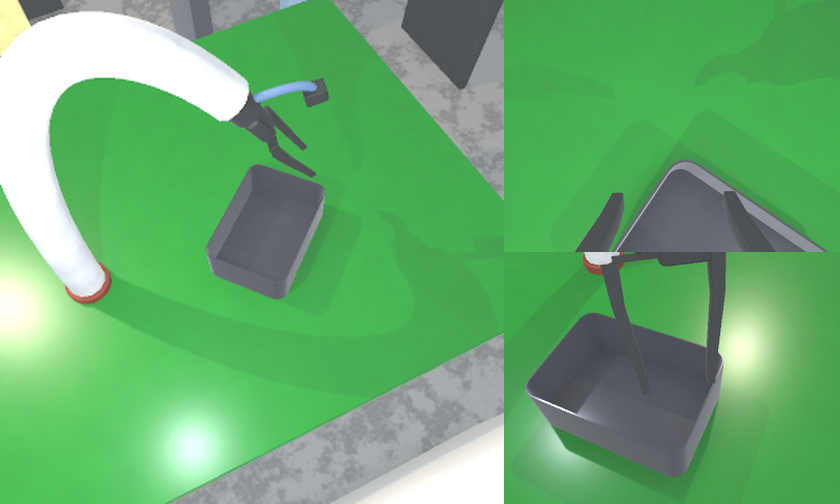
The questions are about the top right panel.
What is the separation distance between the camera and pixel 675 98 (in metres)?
0.338

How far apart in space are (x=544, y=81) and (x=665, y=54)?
6.92 inches

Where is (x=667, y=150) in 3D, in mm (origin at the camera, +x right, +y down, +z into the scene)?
(-6, 32, 319)

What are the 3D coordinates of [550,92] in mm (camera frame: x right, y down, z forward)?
(-168, -46, 334)

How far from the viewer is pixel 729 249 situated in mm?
288

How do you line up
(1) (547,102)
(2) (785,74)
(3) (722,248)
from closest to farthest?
(3) (722,248) → (1) (547,102) → (2) (785,74)

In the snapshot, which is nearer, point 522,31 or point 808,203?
point 808,203

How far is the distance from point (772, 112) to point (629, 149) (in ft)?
0.669

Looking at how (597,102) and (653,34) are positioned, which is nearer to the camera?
(597,102)

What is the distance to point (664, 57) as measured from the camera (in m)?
0.354

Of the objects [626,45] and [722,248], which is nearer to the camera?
[722,248]

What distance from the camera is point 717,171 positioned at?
0.313 metres

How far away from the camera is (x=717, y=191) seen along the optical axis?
304 mm

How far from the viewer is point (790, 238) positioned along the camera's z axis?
0.268m

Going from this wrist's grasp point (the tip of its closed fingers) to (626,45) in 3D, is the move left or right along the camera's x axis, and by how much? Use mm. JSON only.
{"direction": "left", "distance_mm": 68}

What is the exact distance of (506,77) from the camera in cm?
33.8

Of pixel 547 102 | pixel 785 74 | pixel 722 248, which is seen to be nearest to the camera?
pixel 722 248

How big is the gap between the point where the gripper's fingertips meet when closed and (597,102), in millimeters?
228

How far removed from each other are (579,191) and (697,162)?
15.3 cm

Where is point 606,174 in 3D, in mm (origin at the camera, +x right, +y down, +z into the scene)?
(-84, 63, 308)

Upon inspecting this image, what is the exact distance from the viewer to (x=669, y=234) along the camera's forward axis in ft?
0.950

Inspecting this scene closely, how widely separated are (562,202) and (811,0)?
1.558ft

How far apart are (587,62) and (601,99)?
61 millimetres

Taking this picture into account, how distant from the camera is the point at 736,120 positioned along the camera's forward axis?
33.2 cm

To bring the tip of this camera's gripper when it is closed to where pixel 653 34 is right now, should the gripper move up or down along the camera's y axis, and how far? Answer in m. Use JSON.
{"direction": "up", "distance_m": 0.181}

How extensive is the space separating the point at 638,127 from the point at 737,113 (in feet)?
0.456

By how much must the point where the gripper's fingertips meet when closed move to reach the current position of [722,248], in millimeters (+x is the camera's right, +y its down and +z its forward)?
(59, 102, 143)
